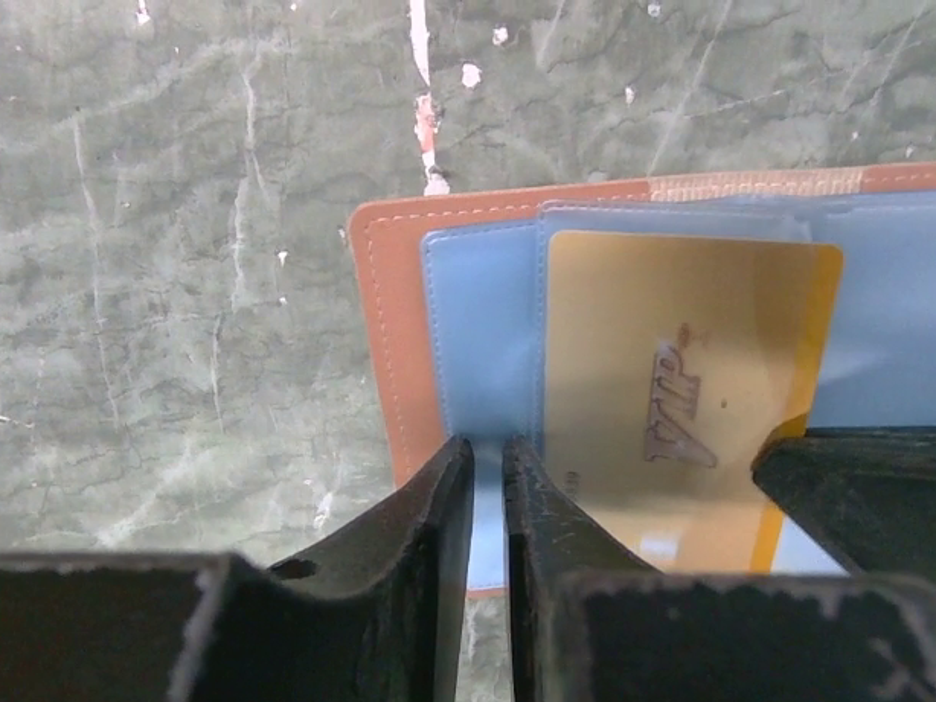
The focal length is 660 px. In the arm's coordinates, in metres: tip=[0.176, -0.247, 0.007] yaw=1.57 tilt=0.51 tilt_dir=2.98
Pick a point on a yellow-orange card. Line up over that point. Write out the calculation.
Yellow-orange card: at (686, 319)
Going straight down, the gripper lands at: (483, 433)
Offset right in the picture ≈ 0.040 m
Offset up in the picture ≈ 0.032 m
Picture right, in the arm's axes = (cos(yaw), sin(yaw)) = (cos(1.57), sin(1.57)) = (0.001, 1.000)
Picture up, in the arm's axes = (-sin(yaw), cos(yaw)) = (-1.000, 0.001)
Move = offset right × picture right + offset up × picture up = 0.040 × (0.001, 1.000) + 0.032 × (-1.000, 0.001) = (-0.032, 0.040) m
New position = tip + move = (0.176, -0.247) + (-0.032, 0.040) = (0.144, -0.207) m
Distance to move = √((-0.032)² + 0.040²) = 0.051 m
Lined up already (within 0.02 m)? 0.051 ≥ 0.02, so no
